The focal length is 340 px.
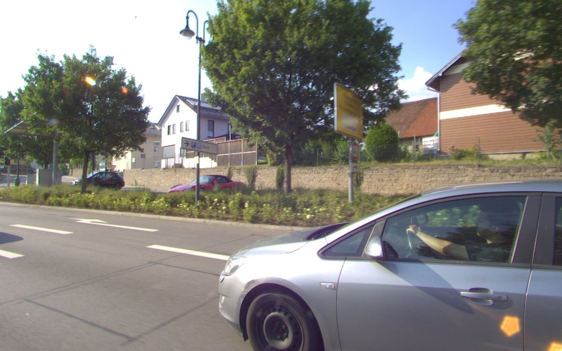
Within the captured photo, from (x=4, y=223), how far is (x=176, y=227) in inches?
226

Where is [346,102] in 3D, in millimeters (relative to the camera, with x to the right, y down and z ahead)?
(1999, -2142, 10431)

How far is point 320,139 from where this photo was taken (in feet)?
43.5

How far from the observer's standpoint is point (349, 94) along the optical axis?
1054 centimetres

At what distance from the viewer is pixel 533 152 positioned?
17.9m

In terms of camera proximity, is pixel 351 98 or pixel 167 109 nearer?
pixel 351 98

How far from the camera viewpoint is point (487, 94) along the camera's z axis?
997 centimetres

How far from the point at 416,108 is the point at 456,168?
26916 millimetres

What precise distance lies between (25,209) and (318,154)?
17877 millimetres

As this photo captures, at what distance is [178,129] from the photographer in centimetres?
4684

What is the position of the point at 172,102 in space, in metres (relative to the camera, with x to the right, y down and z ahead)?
(-15.57, -10.13, 47.45)

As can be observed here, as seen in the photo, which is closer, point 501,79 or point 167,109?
point 501,79

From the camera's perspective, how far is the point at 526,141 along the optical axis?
59.7 feet

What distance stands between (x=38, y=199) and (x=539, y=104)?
2084 centimetres

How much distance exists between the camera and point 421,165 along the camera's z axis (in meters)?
19.4

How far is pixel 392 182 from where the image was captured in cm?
1936

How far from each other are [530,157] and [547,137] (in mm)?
1798

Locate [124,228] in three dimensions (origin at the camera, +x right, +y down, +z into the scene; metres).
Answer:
(-4.49, 1.45, 9.44)

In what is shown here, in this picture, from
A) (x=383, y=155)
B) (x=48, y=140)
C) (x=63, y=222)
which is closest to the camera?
(x=63, y=222)

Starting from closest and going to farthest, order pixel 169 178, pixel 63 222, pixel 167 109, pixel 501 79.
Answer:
pixel 501 79, pixel 63 222, pixel 169 178, pixel 167 109

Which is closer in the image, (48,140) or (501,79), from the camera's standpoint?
(501,79)

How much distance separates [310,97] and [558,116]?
6652 millimetres

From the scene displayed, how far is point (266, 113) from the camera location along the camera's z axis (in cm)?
1080
